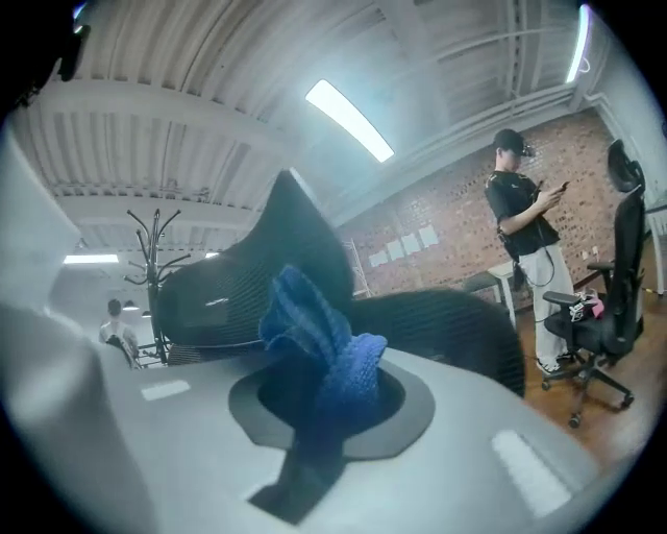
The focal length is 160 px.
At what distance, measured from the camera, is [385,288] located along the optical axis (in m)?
2.493

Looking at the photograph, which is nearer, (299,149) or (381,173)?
(299,149)

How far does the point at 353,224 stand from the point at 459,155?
6.648ft

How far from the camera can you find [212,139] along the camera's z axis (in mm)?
1165

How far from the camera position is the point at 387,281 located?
246.2 cm

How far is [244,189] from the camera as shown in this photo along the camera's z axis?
2.095 m

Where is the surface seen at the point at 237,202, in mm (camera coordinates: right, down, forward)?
(-1660, -1052, 2310)

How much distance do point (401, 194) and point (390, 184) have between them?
268 mm

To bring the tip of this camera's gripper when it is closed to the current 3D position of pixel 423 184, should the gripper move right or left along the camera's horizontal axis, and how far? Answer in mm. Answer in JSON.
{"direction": "right", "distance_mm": 1331}

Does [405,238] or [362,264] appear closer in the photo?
[405,238]

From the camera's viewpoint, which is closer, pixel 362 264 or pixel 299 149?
pixel 299 149

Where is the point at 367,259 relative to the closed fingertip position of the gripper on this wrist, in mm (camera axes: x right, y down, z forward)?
(561, -154, 2570)

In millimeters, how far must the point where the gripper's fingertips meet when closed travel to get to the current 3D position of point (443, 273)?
2375

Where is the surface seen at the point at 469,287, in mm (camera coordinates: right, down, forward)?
(1567, 261, 1501)

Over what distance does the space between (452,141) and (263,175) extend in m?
2.664

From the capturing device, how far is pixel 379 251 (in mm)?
2525

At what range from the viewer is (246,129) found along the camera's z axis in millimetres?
1077

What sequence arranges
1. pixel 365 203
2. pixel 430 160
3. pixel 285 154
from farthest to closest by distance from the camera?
pixel 365 203 → pixel 430 160 → pixel 285 154

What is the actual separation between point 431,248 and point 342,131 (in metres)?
1.951

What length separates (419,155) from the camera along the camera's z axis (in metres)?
1.730

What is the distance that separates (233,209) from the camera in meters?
2.377

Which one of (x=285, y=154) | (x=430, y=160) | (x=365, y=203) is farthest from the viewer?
(x=365, y=203)

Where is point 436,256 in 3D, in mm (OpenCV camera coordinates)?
(1419, -126, 1992)

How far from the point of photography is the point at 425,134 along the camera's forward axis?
1.756m

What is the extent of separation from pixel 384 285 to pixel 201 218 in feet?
10.139

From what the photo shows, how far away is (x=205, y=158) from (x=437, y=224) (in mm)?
3122
